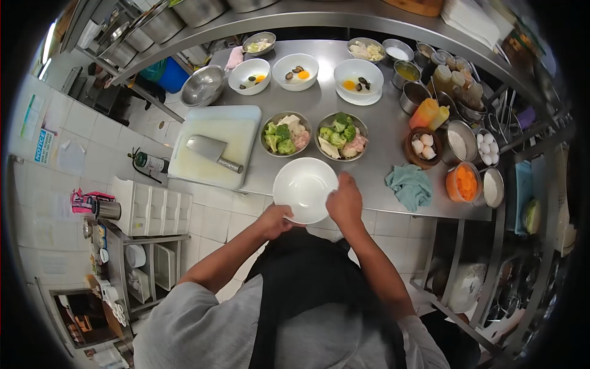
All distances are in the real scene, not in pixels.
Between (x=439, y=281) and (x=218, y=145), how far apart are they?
1746 millimetres

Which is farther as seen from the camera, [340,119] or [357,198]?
[340,119]

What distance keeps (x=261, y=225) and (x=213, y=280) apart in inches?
7.25

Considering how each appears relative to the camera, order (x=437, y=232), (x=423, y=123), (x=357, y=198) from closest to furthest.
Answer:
(x=357, y=198) < (x=423, y=123) < (x=437, y=232)

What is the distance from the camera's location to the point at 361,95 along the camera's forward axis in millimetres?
617

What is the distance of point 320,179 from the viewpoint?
569 mm

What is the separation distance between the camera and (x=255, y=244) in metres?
0.45

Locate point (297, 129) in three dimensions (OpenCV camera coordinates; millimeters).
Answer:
(12, -171, 621)

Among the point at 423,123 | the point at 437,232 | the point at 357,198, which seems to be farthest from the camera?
the point at 437,232

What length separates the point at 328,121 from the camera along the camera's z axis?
626 mm

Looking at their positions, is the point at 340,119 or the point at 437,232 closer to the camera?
the point at 340,119

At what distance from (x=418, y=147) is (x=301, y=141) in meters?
0.40

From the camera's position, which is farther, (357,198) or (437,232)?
(437,232)

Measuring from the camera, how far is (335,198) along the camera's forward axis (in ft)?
1.49

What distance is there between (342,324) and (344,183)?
1.115 feet

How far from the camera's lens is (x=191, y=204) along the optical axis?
5.148ft

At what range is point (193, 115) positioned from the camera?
2.437 ft

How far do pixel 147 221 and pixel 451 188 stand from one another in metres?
1.74

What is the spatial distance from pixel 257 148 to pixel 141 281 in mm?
1355

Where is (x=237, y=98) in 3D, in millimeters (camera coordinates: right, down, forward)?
(-258, -376, 785)

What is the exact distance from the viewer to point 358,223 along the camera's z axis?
0.43m

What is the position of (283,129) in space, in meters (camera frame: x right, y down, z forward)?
(-0.033, -0.160, 0.587)

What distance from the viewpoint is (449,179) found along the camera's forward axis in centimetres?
49.8
